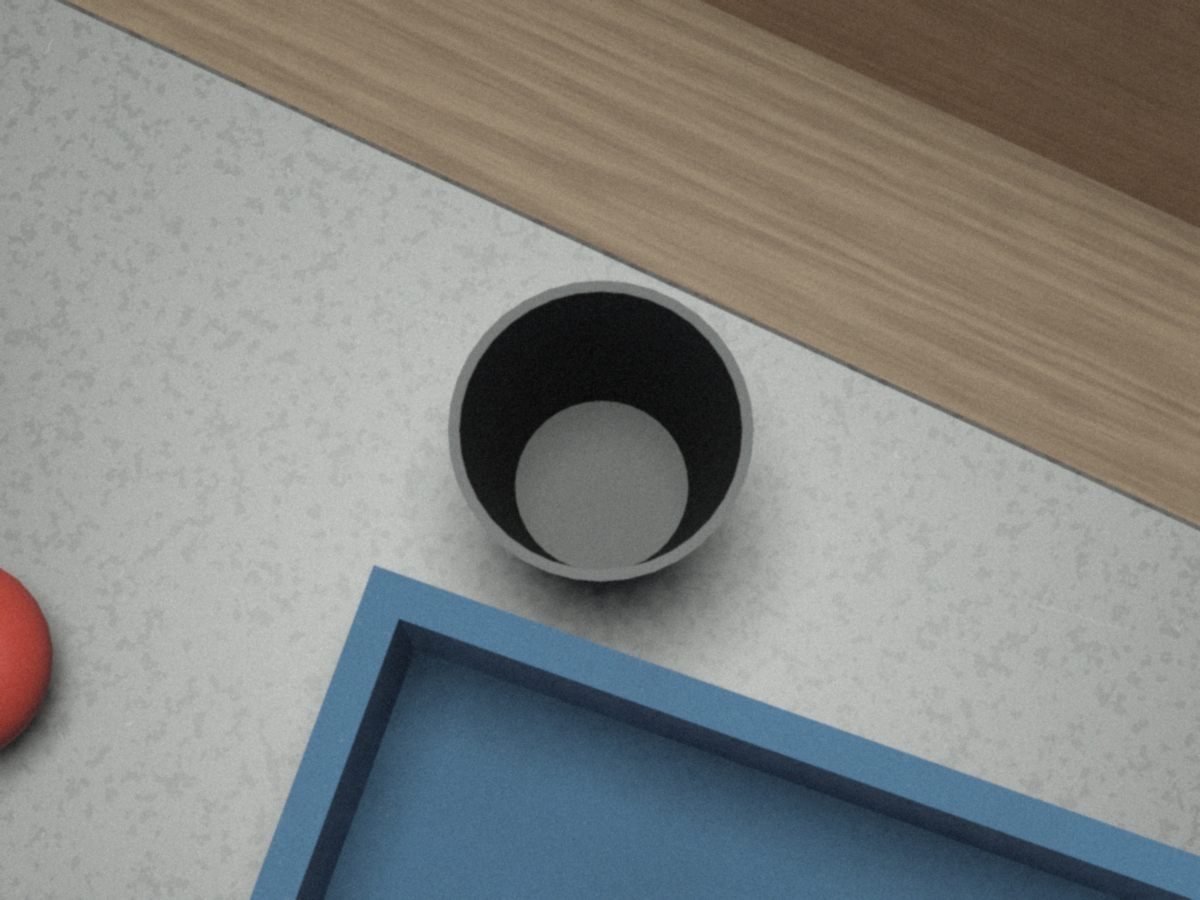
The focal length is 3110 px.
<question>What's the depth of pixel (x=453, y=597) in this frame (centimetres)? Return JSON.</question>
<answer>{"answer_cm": 83.1}</answer>
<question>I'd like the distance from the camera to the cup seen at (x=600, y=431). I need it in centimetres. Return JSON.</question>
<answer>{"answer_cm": 91.1}</answer>
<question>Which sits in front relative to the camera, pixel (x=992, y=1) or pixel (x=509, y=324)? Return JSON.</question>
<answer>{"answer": "pixel (x=509, y=324)"}</answer>
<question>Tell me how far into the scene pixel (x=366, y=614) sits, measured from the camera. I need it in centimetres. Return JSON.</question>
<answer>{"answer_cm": 83.1}</answer>
